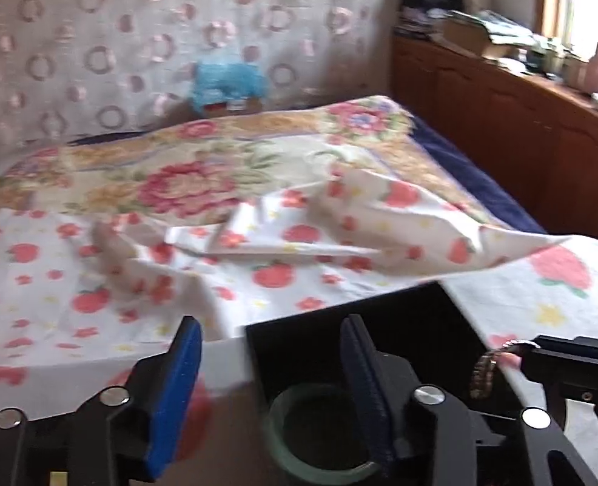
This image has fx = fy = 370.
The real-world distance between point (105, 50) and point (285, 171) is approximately 1.3 m.
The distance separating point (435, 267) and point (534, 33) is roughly 1.6 m.
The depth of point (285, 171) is 1.0 m.
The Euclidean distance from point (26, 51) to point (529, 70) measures 2.4 m.
